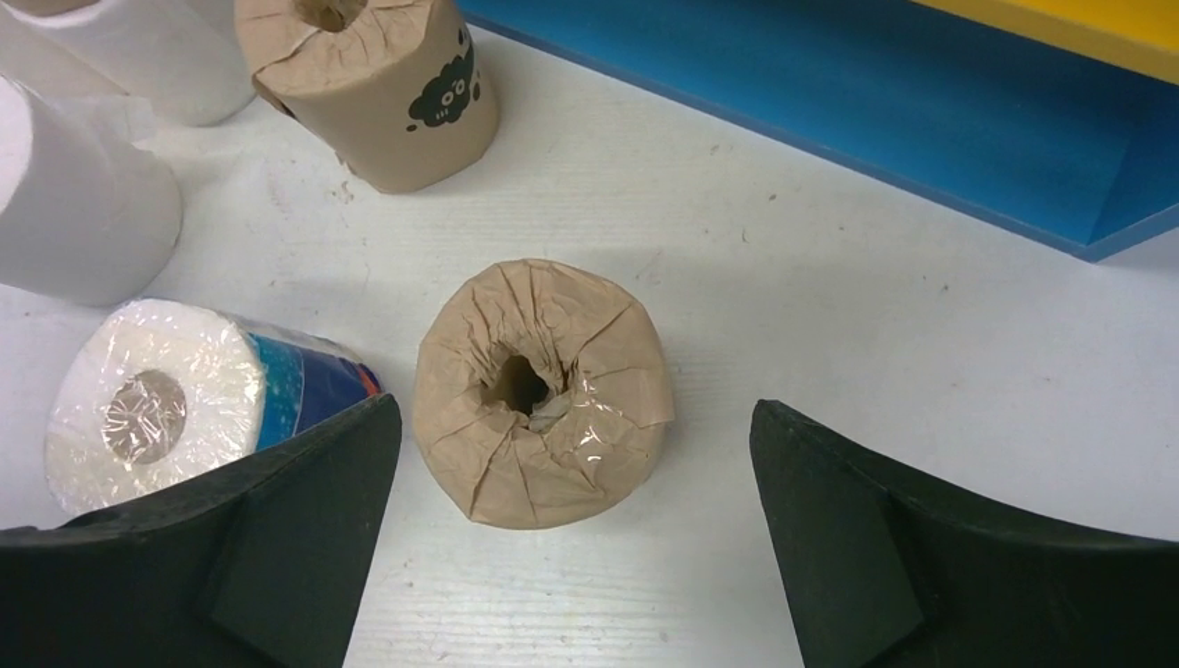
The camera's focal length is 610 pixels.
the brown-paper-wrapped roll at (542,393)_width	99 millimeters
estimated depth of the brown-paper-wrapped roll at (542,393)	270 millimeters
